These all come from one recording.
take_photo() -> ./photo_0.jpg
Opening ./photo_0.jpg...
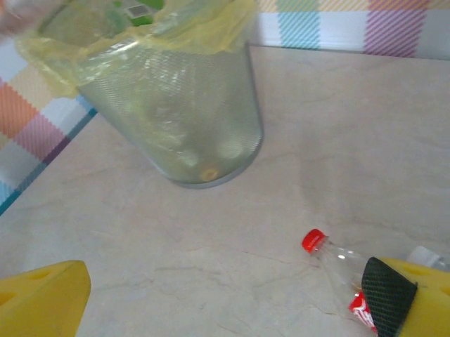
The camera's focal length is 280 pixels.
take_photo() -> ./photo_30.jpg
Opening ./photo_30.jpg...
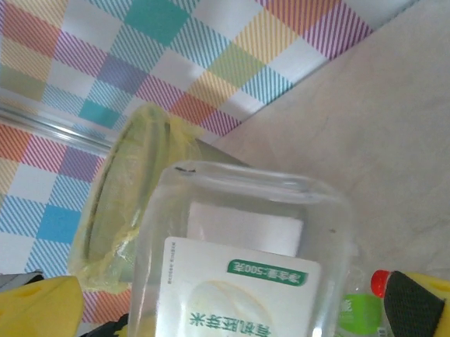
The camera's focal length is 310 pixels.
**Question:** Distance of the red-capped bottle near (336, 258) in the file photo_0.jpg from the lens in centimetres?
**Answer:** Roughly 34.9 cm.

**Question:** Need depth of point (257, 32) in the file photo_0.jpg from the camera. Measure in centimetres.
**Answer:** Maybe 63.6 cm.

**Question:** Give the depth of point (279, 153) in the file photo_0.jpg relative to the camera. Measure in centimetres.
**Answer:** About 46.8 cm from the camera.

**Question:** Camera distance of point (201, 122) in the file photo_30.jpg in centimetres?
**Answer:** Point (201, 122) in the file photo_30.jpg sits about 79.2 cm away.

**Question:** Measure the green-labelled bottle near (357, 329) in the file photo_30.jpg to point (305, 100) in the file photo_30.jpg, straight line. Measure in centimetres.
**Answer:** It's about 41.4 cm.

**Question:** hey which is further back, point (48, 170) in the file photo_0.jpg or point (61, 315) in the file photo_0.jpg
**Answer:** The farther one is point (48, 170) in the file photo_0.jpg.

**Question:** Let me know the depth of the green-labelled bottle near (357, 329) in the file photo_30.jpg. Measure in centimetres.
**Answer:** 31.7 cm from the camera.

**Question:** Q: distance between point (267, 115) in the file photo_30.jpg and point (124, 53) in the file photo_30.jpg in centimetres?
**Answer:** About 32.5 cm, straight-line.

